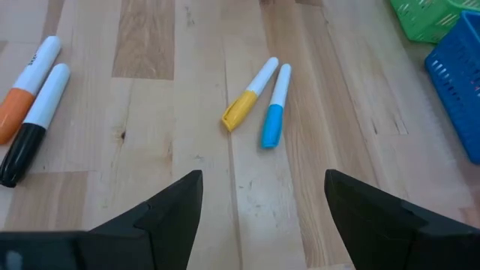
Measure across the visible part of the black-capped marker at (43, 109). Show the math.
Real size ≈ 8.7 cm
Endpoints: (4, 185), (67, 65)
Size in the image = √((67 − 4)² + (185 − 65)²) = 136 px
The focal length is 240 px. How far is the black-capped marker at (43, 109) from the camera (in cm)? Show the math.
Depth = focal length × real size ÷ size in the image = 240 × 8.7 ÷ 136 = 15.4 cm
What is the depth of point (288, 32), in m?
0.252
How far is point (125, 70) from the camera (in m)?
0.191
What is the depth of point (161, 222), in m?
0.064
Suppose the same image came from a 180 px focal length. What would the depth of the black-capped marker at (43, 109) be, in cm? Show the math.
Depth = focal length × real size ÷ size in the image = 180 × 8.7 ÷ 136 = 11.5 cm
